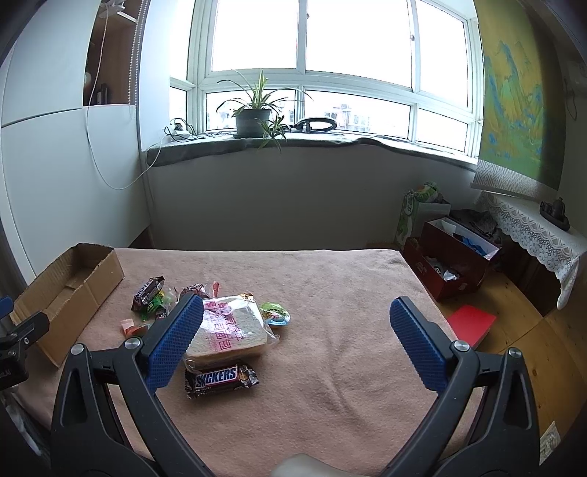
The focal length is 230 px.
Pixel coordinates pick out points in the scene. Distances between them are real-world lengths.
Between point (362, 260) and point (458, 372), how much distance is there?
401 mm

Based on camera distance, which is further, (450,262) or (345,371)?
(450,262)

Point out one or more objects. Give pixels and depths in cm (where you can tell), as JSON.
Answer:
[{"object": "bagged bread slice", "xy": [231, 330], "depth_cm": 23.1}, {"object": "open cardboard box", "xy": [70, 283]}, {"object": "red book", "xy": [471, 325], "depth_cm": 50.4}]

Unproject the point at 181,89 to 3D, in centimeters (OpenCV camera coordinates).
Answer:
(-72.6, -91.0, 110.4)

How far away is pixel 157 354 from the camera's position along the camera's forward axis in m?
0.061

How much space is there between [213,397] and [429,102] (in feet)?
6.698

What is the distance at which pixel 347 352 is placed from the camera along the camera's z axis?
25.4 centimetres

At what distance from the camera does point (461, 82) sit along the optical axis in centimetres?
125.4

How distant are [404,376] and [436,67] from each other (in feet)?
6.908

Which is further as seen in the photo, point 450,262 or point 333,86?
point 333,86

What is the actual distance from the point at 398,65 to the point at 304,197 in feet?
4.729

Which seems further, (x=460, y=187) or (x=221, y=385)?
(x=460, y=187)

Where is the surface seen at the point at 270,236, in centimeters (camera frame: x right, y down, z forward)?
(-9.9, 1.7, 92.4)

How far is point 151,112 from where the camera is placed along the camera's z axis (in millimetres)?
744

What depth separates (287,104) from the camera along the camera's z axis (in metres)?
1.364

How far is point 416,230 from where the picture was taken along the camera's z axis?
848mm

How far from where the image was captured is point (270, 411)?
7.10 inches

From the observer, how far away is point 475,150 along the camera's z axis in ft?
4.920
